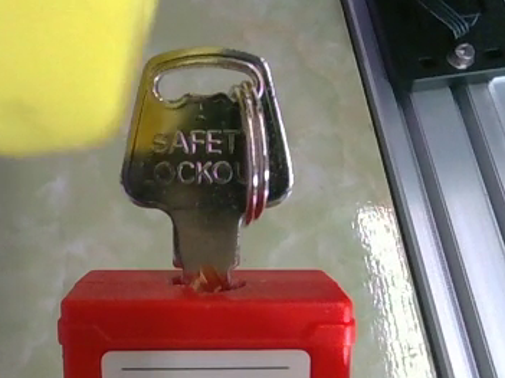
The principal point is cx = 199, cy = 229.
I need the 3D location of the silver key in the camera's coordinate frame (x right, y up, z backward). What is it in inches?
0.0, 0.4, -3.1
